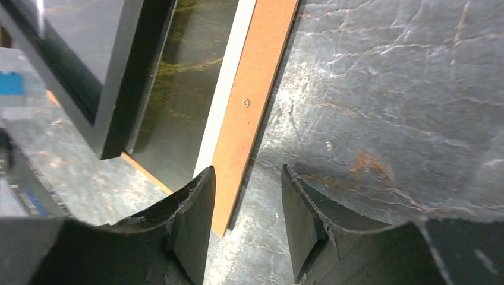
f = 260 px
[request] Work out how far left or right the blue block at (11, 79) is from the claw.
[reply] 13.8 inches left
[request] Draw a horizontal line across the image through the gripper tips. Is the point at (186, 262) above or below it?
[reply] below
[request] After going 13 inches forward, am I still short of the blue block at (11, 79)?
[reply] no
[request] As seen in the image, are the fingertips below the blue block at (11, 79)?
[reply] yes
